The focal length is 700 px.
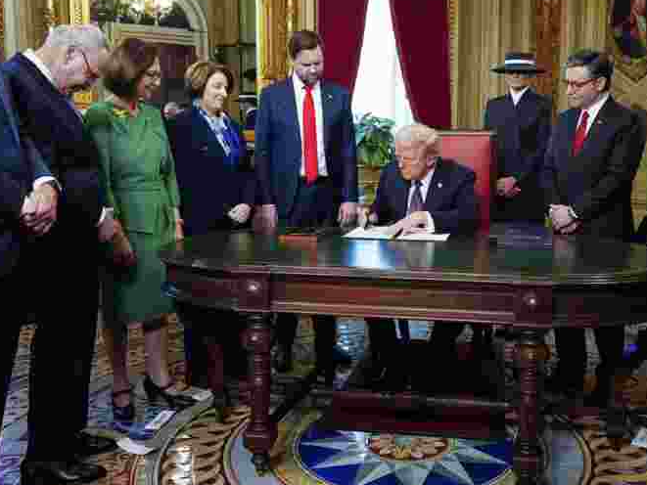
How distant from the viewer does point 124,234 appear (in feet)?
11.1

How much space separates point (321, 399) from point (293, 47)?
5.98ft

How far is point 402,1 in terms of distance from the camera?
7.06 meters

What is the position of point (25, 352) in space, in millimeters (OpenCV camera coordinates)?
(-1903, 705, 4704)

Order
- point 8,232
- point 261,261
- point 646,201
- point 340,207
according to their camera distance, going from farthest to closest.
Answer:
point 646,201 → point 340,207 → point 261,261 → point 8,232

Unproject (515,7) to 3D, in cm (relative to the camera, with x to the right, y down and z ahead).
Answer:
(207, -255, 740)

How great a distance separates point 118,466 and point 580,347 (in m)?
2.25

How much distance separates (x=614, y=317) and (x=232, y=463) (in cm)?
168

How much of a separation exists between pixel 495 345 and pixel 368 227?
1.54 metres

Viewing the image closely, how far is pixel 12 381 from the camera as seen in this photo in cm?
410

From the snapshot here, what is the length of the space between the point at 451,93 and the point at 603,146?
416cm

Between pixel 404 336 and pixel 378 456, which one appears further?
pixel 404 336

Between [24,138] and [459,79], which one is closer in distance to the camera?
[24,138]

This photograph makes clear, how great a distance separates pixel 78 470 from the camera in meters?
2.89

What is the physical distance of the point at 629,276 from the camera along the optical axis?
7.60 ft

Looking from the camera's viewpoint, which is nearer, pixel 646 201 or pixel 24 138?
pixel 24 138

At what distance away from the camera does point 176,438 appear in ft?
10.8

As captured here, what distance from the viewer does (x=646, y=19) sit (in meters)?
6.85

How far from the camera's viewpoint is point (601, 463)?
9.48 feet

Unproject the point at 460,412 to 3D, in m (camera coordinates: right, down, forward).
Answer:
(0.62, 0.77, 3.16)

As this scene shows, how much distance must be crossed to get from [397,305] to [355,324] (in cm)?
283

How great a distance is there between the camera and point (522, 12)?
290 inches

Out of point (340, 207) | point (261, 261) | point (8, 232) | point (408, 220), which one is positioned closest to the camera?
point (8, 232)
